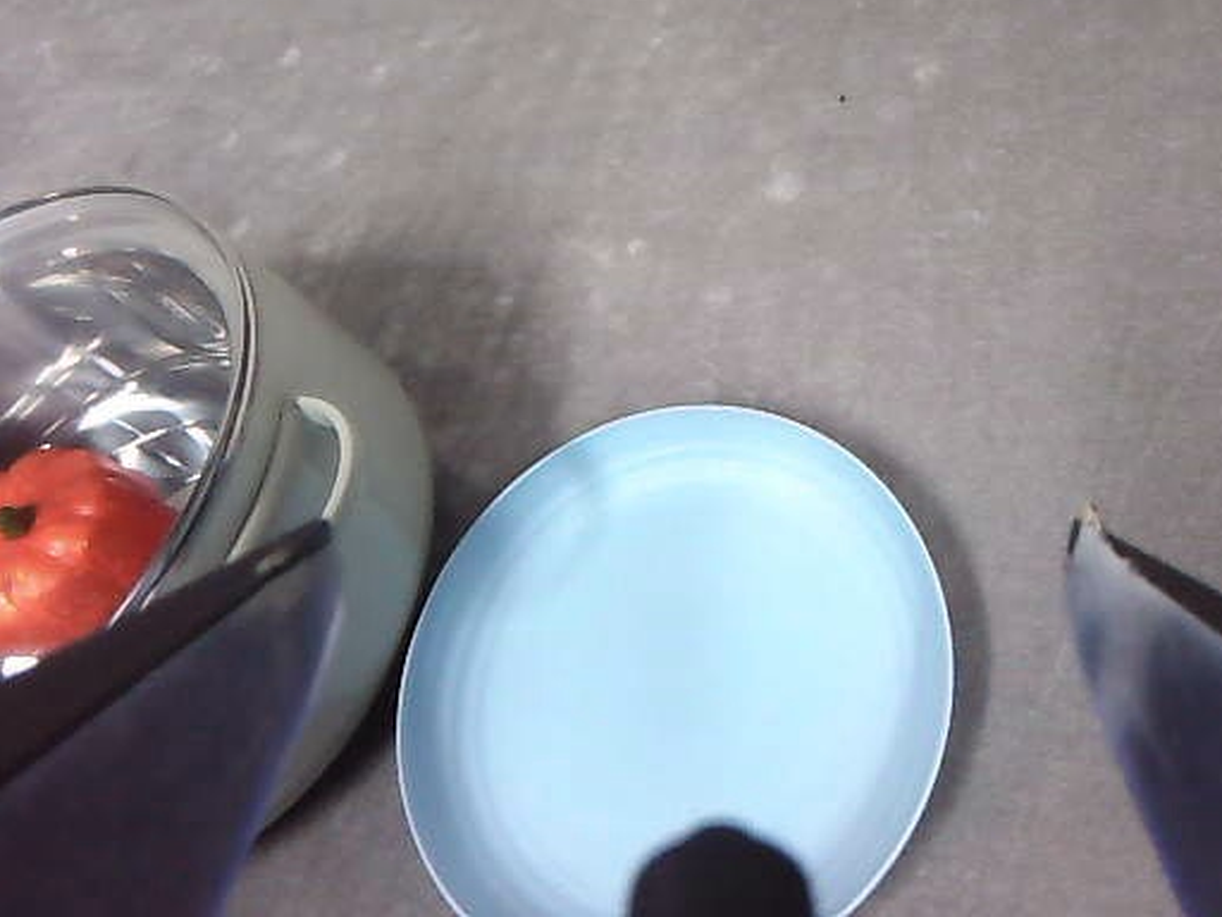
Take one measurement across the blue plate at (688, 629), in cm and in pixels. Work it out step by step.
Real size ≈ 19.8 cm
Edge pixels: (409, 661), (951, 661)
Size in the image = 951 − 409 = 542 px
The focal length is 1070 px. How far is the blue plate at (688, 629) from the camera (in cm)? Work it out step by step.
Distance = focal length × real size / size in the image = 1070 × 19.8 / 542 = 39.1 cm
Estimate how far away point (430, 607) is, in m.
0.412
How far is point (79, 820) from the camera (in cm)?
8.2
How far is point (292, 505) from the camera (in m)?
0.351
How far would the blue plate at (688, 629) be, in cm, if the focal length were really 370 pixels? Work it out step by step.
Distance = focal length × real size / size in the image = 370 × 19.8 / 542 = 13.5 cm
